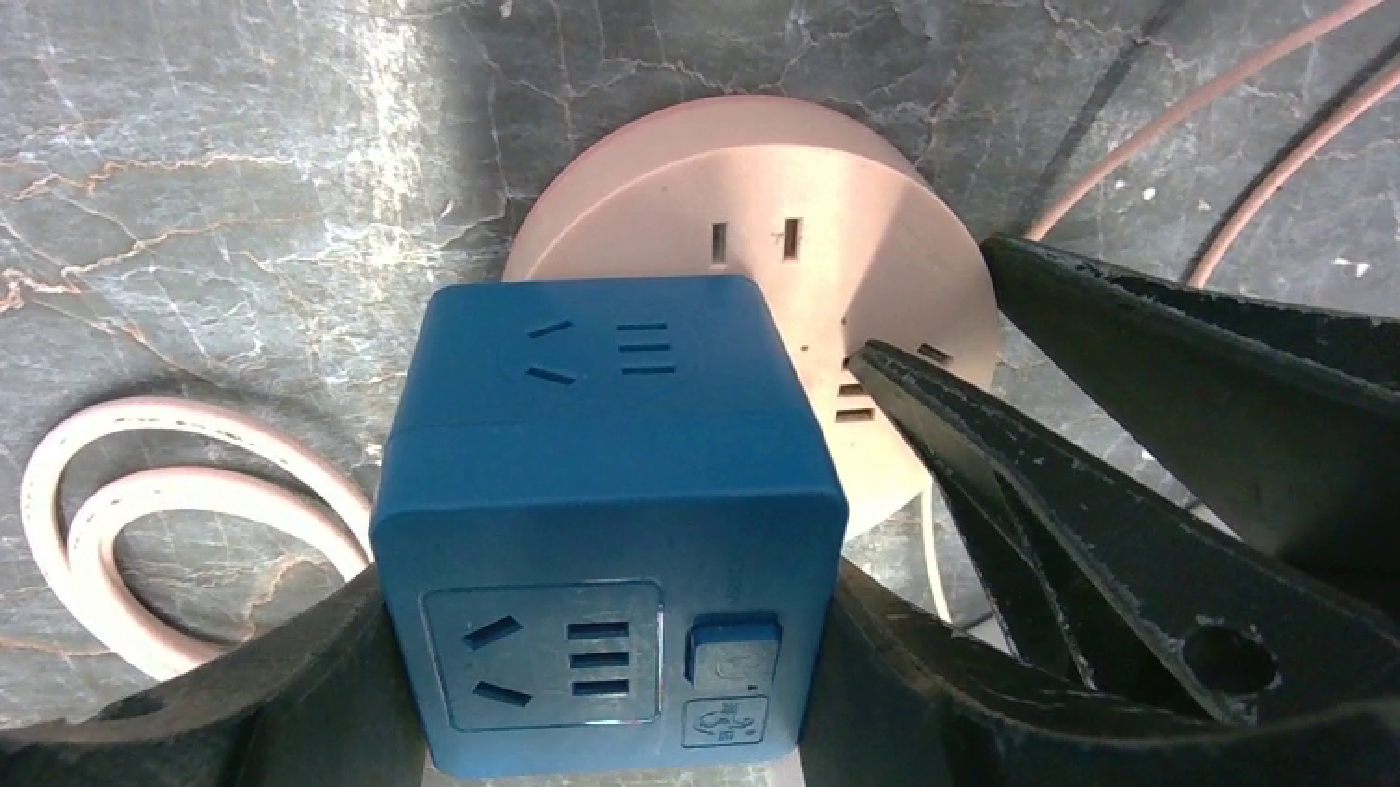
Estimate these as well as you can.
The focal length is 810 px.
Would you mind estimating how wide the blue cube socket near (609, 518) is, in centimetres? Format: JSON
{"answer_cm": 5.7}
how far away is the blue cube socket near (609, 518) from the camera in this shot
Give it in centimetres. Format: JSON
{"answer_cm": 9.6}
